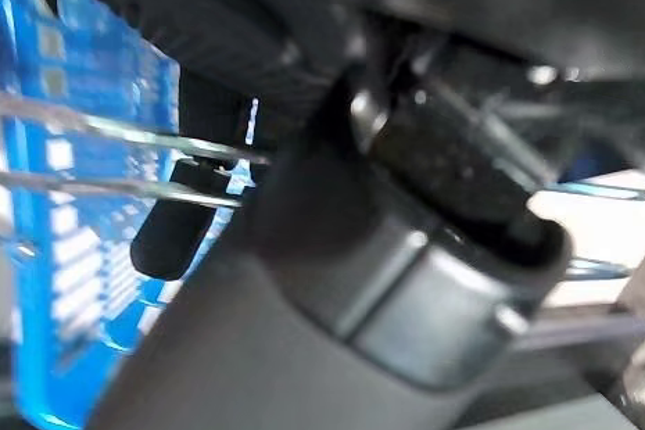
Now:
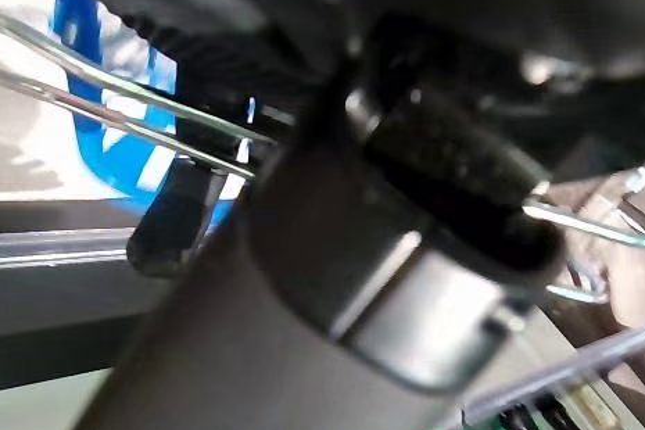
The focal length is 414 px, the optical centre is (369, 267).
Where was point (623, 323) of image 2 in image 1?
out of view
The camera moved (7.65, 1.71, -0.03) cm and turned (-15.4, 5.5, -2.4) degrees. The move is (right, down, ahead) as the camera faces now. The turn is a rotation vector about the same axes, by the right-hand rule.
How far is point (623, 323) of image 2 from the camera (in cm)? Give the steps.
In image 1: out of view, so can't triangulate
Depth ≈ 132.1 cm
